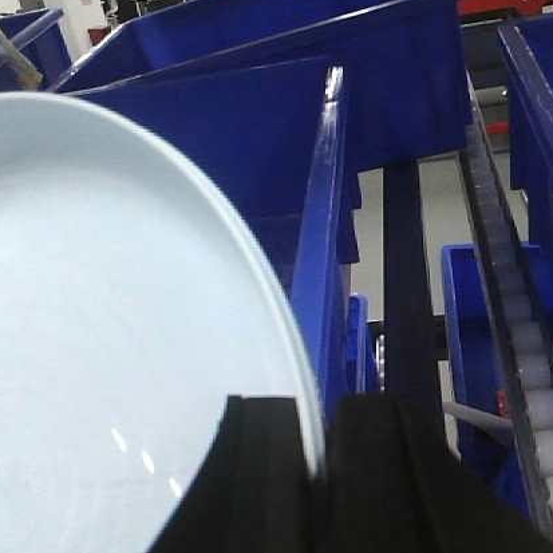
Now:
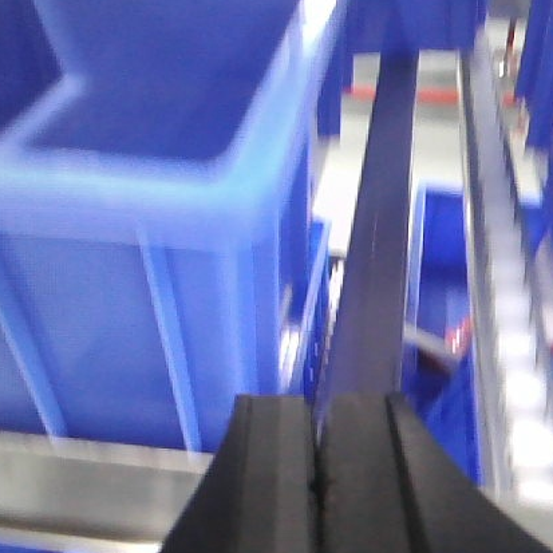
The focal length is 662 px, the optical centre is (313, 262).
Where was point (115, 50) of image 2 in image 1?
hidden
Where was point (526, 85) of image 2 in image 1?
[521, 181]
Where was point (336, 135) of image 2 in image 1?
[355, 258]
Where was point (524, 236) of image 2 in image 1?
[544, 335]
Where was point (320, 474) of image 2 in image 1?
on the gripper
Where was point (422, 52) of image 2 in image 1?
[420, 158]
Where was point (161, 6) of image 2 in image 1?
hidden
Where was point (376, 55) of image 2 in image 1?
[379, 168]
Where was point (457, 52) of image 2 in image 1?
[452, 152]
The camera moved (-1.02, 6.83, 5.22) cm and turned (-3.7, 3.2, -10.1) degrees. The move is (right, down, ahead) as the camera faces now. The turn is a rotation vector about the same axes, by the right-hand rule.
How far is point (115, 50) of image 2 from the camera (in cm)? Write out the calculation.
In image 1: hidden, so can't triangulate
Estimated depth ≈ 65.0 cm
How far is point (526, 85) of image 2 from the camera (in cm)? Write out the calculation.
In image 1: (521, 181)
Lens distortion: small
Without the rotation = (521, 181) rotated by (3.7, -3.2, 10.1) degrees = (497, 173)
Disparity in y = 173 − 85 = 88 px
Pixels from centre = 173 − 262 = -89 px
Depth = (focal length × move down − pixels from centre × move ahead) / disparity = (662 × 6.83 − (-89) × 5.22) / 88 = (4521.46 − (-464.58)) / 88 = 4986.04 / 88 = 56.7 cm
